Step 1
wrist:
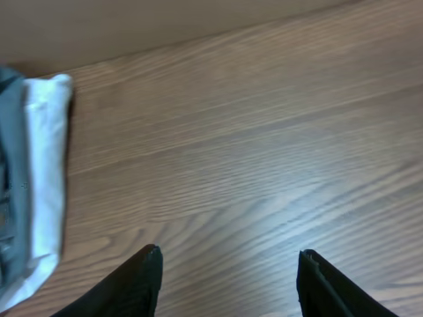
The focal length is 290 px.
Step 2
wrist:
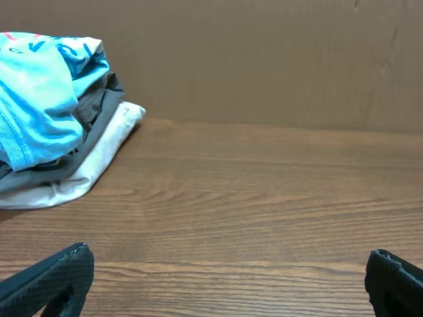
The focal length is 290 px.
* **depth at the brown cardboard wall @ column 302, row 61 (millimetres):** 558
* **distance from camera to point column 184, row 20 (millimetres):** 519
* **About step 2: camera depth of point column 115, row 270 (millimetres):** 290
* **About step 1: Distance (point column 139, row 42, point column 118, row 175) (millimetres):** 191
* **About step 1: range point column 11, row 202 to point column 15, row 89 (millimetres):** 126
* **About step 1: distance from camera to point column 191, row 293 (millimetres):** 306
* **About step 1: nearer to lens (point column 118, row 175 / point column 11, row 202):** point column 11, row 202
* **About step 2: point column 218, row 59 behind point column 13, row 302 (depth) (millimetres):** 490
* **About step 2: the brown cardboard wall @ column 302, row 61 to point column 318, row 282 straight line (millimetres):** 428
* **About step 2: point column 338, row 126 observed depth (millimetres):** 635
